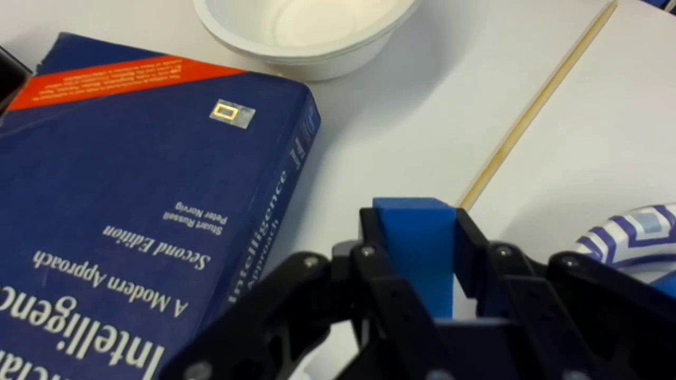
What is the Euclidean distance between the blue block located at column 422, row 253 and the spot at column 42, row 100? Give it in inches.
10 inches
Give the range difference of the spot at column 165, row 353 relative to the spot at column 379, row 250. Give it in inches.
2 inches
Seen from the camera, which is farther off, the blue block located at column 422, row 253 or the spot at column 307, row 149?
The spot at column 307, row 149
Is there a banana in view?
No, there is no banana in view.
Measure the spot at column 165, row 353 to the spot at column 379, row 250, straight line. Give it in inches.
5 inches
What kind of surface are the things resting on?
A plain white surface
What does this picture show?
A black robotic gripper is around a blue block above a white surface, with a blue textbook, a white bowl, a thin wooden stick and a blue-and-white patterned dish nearby.
